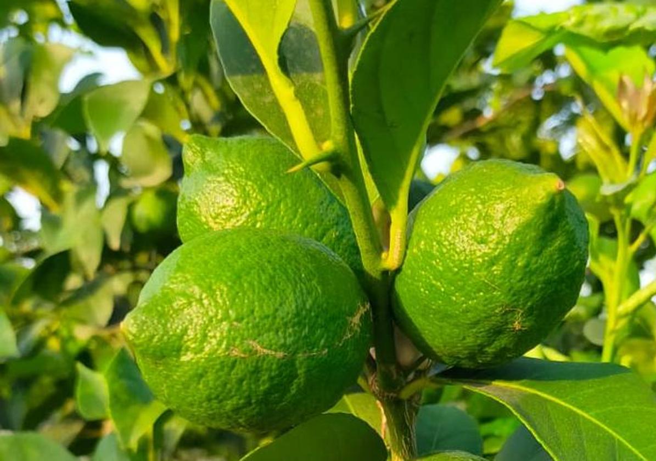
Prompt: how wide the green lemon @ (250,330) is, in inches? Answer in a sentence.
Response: From the image, the width of the green lemon @ (250,330) is estimated at 2.7 inches.

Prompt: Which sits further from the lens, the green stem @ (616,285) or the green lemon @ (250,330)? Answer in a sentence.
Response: Comparing the green lemon @ (250,330) with the green stem @ (616,285), the object at greater depth is the green stem.

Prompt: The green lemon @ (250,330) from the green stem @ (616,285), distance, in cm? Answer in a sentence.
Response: The vector from the green lemon @ (250,330) to the green stem @ (616,285) has a length of 26.7 centimeters.

